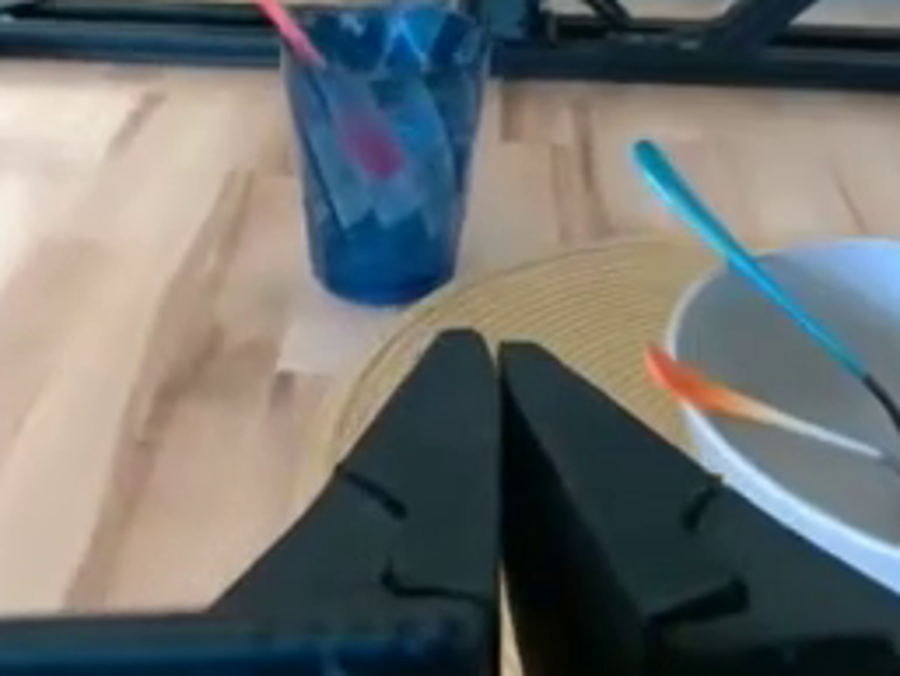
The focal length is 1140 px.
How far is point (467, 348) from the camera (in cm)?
10.5
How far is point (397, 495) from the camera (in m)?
0.072
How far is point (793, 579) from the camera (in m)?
0.062
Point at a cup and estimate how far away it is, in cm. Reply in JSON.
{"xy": [397, 85], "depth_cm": 44.3}
